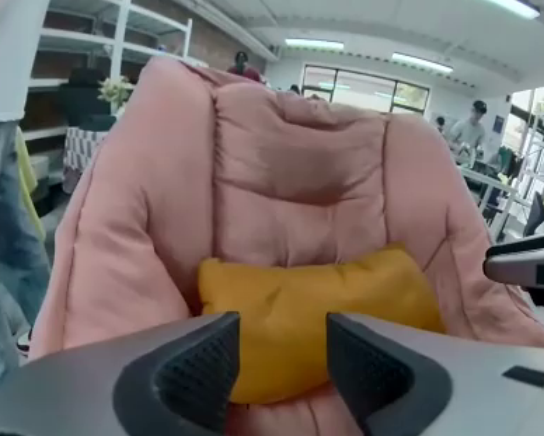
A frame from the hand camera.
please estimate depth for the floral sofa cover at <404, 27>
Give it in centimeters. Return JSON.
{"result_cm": null}
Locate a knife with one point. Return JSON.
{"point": null}
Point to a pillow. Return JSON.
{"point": [317, 303]}
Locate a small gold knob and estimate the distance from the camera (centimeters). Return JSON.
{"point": null, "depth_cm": null}
